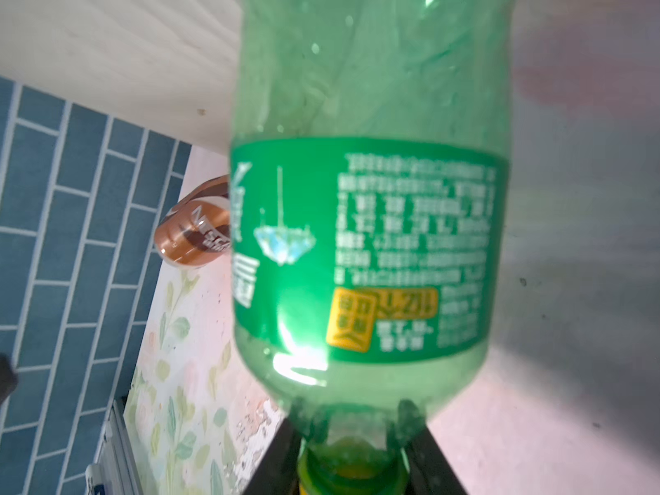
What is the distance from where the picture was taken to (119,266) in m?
0.47

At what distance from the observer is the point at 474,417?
0.405ft

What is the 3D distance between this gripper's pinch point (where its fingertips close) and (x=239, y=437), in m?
0.20

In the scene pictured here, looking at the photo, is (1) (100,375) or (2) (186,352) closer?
(2) (186,352)

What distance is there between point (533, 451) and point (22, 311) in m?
0.59

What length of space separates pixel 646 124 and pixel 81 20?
25.7 centimetres

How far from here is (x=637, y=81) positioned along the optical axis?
104 mm

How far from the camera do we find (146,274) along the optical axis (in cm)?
49.8

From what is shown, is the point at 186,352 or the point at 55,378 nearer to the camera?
the point at 186,352

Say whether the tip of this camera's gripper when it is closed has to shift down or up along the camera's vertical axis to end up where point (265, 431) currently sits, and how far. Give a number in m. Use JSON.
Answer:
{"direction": "down", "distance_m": 0.085}

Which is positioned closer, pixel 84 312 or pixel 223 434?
pixel 223 434

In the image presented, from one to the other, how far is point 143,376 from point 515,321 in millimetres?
511

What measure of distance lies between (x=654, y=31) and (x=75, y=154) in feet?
1.82

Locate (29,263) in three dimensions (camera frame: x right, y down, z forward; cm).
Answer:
(-40.0, 2.1, 40.3)

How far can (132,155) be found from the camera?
443mm

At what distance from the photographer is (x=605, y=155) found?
10.7cm

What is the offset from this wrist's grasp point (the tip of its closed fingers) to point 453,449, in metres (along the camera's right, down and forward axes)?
(0.054, 0.037, 0.035)

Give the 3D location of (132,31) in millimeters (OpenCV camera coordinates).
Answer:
(-104, -107, 161)

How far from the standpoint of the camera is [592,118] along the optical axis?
4.41 inches

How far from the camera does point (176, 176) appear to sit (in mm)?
488

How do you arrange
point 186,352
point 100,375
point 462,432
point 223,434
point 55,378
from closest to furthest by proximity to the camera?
point 462,432
point 223,434
point 186,352
point 55,378
point 100,375

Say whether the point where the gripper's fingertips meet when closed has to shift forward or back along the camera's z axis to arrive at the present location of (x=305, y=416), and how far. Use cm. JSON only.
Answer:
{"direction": "back", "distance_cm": 3.4}

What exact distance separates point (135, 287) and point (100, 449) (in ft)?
0.98

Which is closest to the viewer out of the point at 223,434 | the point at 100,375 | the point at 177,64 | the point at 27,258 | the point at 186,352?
the point at 177,64

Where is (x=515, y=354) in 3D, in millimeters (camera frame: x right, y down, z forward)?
(83, 45, 117)

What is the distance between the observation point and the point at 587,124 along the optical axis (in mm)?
113

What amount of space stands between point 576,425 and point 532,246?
68 mm
